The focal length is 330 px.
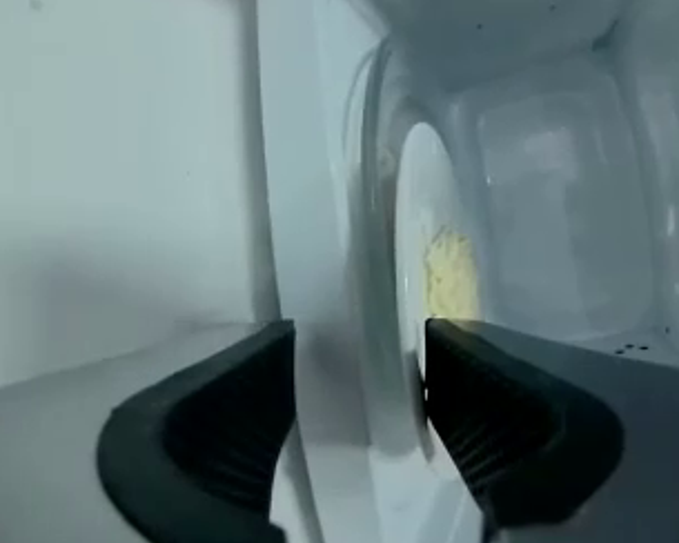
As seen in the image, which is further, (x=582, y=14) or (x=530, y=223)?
(x=530, y=223)

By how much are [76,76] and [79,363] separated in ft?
0.265

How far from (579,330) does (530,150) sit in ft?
0.634

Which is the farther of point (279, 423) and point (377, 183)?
point (377, 183)

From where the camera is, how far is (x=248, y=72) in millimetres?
123

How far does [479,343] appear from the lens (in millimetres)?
79

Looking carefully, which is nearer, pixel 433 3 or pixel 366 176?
pixel 366 176

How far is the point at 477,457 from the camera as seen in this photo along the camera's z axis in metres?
0.085

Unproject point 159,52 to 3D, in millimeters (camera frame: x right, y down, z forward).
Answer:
(-65, -71, 92)

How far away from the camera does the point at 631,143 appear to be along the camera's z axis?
0.782ft

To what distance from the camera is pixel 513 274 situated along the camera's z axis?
1.081 feet

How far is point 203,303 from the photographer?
0.383 feet

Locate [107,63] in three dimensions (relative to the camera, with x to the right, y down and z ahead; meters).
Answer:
(-0.074, -0.059, 0.079)

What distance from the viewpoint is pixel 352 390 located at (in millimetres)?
118

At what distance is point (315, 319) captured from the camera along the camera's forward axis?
0.118 meters

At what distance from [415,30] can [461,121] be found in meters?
0.131

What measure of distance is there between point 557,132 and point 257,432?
0.336 m
